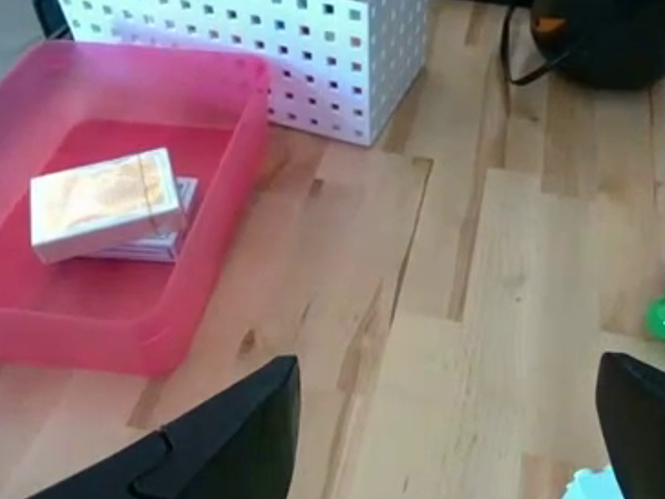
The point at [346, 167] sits 0.48 meters from the camera.
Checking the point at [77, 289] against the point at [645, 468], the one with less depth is the point at [645, 468].
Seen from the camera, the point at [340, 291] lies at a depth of 0.39 meters.
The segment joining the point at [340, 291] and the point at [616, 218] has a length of 0.22 meters.
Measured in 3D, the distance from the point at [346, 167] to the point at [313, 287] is 0.12 meters.
